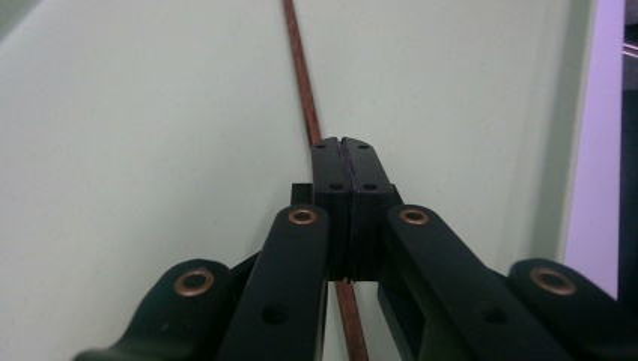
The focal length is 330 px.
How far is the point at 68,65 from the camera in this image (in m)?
0.155

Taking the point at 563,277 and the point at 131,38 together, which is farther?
the point at 131,38

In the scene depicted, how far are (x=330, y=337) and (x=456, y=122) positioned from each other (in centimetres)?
10.7

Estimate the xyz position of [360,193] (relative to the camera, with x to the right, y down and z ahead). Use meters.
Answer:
(0.010, 0.003, 0.081)

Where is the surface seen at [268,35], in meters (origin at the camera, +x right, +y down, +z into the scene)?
(-0.026, -0.074, 0.165)

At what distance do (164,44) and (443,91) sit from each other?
0.454 feet

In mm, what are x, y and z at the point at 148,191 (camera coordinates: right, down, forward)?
(-71, 5, 134)

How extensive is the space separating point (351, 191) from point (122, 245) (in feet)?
0.318

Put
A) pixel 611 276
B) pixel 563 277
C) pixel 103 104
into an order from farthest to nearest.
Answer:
pixel 103 104
pixel 611 276
pixel 563 277

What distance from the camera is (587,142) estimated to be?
148 mm

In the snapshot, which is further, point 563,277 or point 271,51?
point 271,51

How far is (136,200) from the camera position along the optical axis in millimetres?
133

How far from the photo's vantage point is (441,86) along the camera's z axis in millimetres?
157

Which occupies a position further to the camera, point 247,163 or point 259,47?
point 259,47

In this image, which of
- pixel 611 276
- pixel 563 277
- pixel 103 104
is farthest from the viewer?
pixel 103 104

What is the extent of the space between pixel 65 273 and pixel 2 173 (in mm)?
54

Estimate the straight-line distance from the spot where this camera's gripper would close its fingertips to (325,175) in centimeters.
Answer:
1.8

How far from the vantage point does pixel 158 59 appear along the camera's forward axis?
0.519 feet

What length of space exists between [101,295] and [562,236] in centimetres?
17.9

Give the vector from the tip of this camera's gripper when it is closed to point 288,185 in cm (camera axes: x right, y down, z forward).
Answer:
(-1.8, 0.7, 2.9)

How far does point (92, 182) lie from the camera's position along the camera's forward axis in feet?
0.443

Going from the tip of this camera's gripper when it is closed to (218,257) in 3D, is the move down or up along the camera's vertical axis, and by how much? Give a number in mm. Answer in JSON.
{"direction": "down", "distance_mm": 34}

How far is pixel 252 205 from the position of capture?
0.133 metres

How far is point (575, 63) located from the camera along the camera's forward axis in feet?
0.532

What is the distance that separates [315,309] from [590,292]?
0.049 metres

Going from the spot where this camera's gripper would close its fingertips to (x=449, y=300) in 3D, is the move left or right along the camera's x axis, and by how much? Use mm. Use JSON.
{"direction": "right", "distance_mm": 17}

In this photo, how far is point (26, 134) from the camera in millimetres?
142
